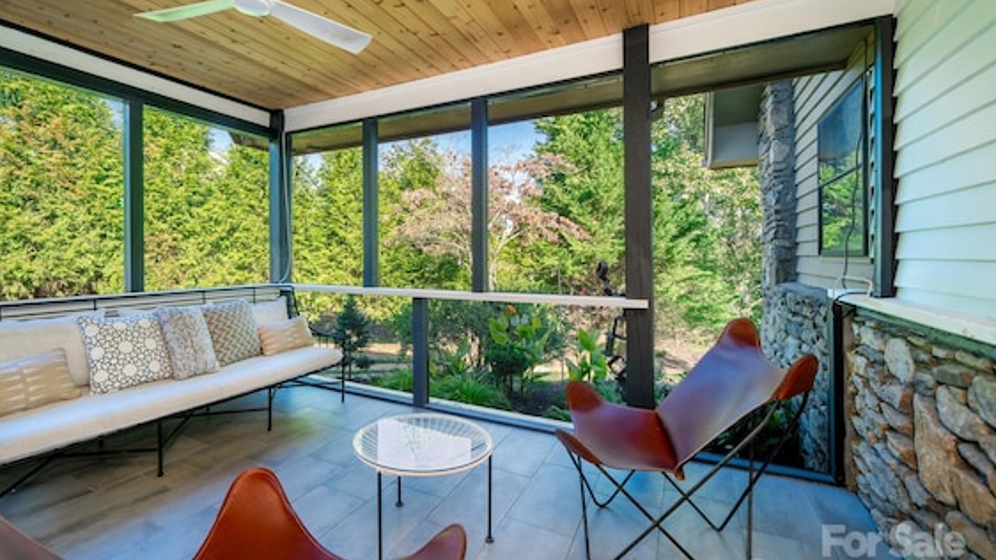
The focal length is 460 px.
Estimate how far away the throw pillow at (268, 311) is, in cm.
405.9
